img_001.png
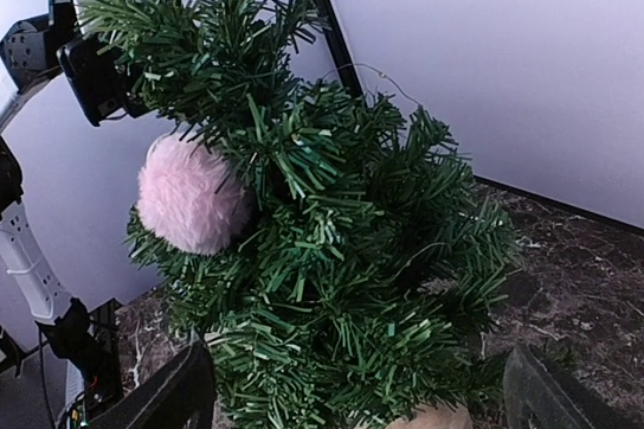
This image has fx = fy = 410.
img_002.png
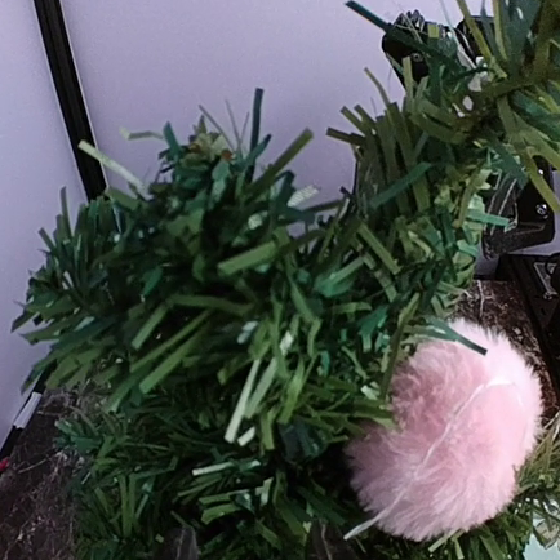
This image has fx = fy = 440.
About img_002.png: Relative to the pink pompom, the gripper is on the left.
